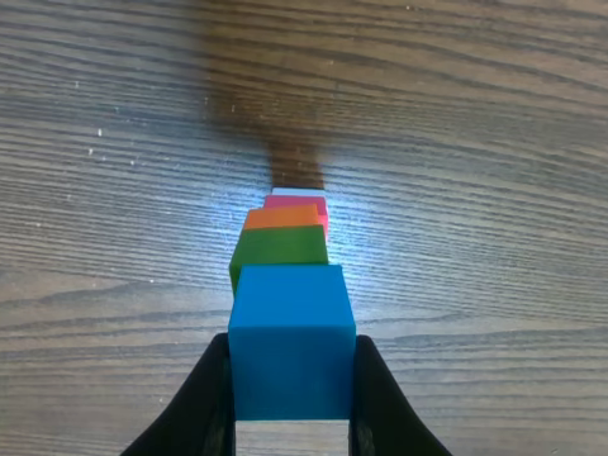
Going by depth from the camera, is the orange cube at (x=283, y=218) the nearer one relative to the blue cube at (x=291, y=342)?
No
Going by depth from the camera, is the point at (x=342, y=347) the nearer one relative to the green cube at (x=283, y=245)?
Yes
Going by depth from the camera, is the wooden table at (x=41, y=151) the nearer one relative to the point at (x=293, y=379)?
No
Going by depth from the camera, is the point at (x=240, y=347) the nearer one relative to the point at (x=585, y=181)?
Yes
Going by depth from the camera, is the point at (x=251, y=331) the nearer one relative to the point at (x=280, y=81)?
Yes
